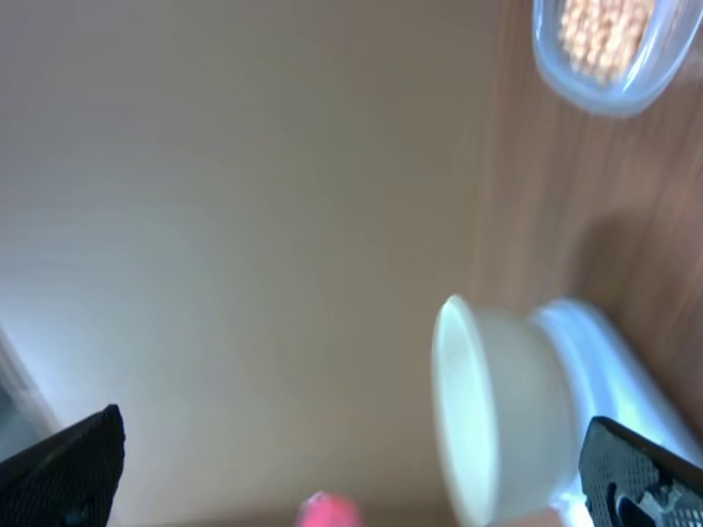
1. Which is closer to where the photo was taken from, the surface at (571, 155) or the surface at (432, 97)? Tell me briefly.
The surface at (571, 155), I think.
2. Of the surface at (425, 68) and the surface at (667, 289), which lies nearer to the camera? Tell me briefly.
The surface at (667, 289) is the nearer one.
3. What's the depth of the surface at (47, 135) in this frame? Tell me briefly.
Its depth is about 56.1 cm.
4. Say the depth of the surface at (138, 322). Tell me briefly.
Its depth is about 73.2 cm.
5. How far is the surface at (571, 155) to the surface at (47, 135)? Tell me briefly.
Best guess: 57.2 cm.
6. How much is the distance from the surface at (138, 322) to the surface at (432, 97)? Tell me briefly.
~54.1 cm
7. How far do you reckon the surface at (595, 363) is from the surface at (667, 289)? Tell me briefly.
6.5 cm
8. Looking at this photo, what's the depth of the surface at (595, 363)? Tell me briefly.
Somewhere near 30.4 cm.
